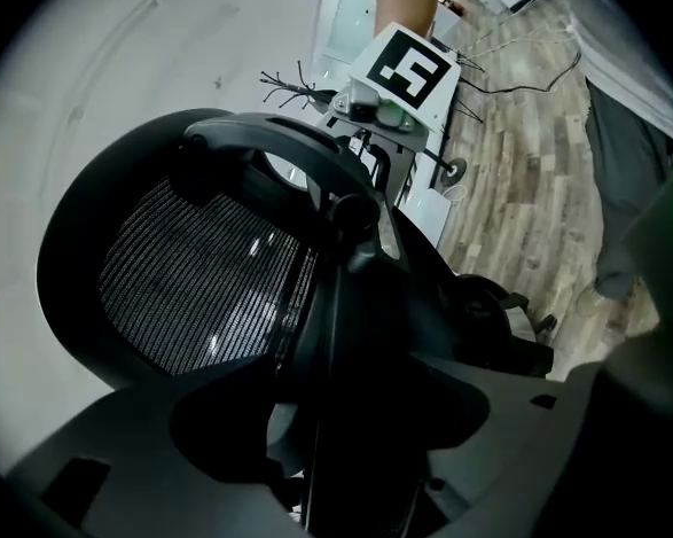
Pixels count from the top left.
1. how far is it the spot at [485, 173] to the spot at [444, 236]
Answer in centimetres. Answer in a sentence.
The actual distance between the spot at [485, 173] and the spot at [444, 236] is close to 78.5cm.
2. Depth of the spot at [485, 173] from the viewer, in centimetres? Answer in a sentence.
The estimated depth of the spot at [485, 173] from the camera is 127.6cm.
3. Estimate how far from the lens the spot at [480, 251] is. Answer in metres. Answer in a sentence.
Along the camera's viewing axis, the spot at [480, 251] is 1.224m out.
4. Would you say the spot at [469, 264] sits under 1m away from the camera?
no
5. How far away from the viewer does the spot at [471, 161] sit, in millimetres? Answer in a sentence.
The spot at [471, 161] is at a depth of 1460mm.
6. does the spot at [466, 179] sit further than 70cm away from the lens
yes
